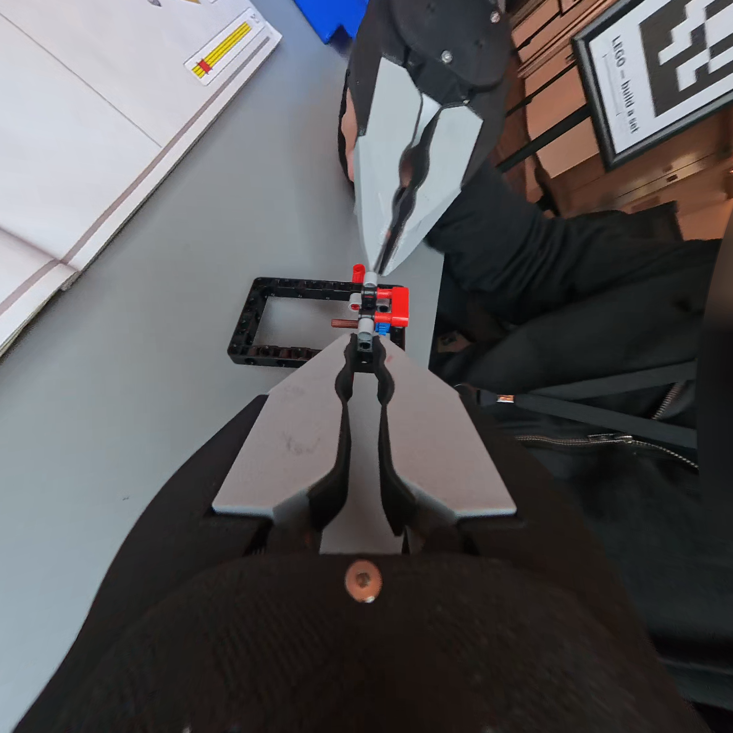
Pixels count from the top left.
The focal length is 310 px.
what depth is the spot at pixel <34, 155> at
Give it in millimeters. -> 126 mm
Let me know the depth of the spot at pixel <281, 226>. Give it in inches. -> 8.5 in
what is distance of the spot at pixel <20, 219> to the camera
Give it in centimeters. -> 11.9 cm
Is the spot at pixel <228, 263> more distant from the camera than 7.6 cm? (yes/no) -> yes
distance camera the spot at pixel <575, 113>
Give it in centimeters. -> 63.4 cm
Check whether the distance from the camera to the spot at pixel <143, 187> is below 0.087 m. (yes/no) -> no
